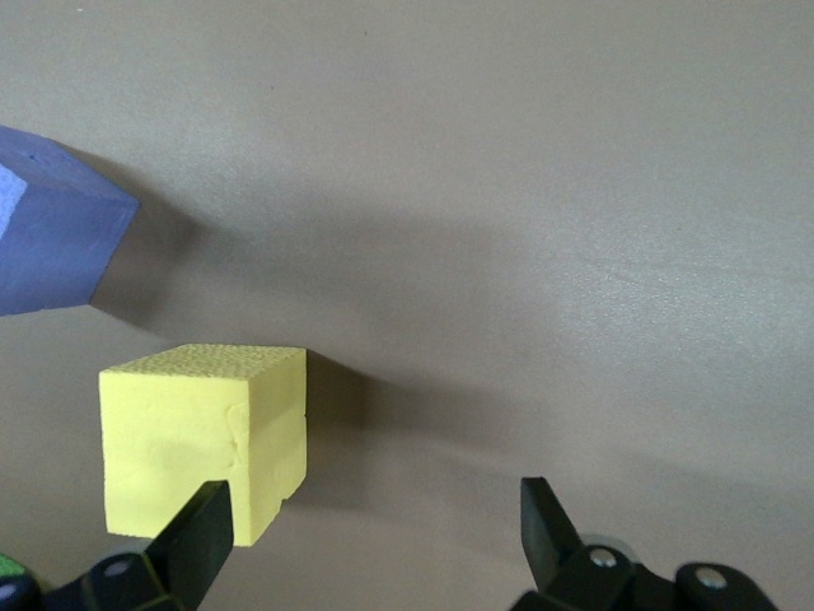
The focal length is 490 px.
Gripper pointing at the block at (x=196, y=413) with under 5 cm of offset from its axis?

no

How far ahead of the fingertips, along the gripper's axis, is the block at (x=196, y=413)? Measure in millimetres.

approx. 12 mm

